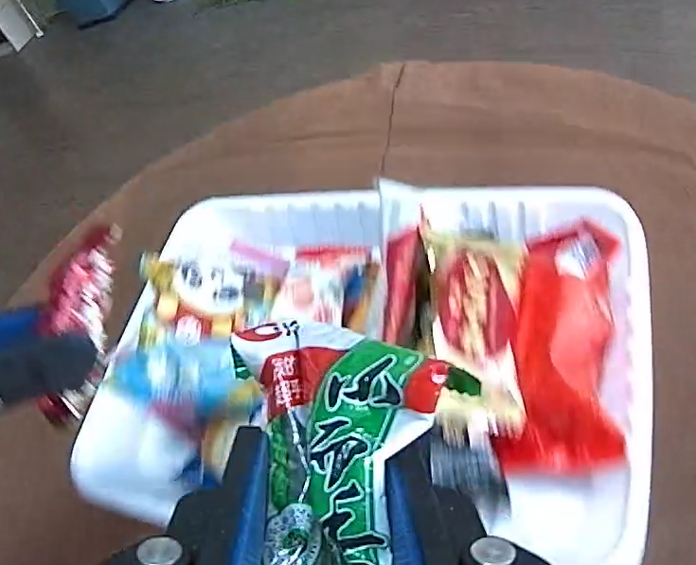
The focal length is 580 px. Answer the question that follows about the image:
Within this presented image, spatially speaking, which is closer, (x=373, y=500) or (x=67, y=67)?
(x=373, y=500)

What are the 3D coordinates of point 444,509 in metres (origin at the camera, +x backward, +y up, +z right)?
(-0.090, -0.037, 0.016)

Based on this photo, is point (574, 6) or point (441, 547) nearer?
point (441, 547)

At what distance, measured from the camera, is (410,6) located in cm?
150.7

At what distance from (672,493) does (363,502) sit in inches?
7.28

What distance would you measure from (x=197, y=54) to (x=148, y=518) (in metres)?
1.76

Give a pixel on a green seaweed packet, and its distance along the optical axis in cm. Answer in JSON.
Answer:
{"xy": [335, 474], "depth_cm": 11.0}

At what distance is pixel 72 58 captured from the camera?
85.04 inches

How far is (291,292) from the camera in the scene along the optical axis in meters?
0.29

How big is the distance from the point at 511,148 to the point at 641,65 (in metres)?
1.00

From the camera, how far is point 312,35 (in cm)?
156.7

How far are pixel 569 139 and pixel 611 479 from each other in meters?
0.23

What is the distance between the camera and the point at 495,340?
0.22 m

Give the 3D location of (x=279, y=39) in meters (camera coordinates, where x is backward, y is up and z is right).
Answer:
(-1.619, 0.727, -0.198)

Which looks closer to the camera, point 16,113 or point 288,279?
point 288,279

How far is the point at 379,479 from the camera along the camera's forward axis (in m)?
0.11

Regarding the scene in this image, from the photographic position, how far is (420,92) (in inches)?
16.60

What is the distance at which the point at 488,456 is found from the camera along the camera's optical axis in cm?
20.8
